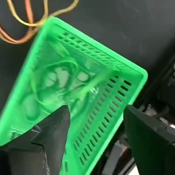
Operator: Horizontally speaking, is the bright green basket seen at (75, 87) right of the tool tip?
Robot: no
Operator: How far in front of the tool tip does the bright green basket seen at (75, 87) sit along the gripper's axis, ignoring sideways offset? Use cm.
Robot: Along the tool axis, the bright green basket seen at (75, 87) sits beyond the tool tip by 9.2 cm.
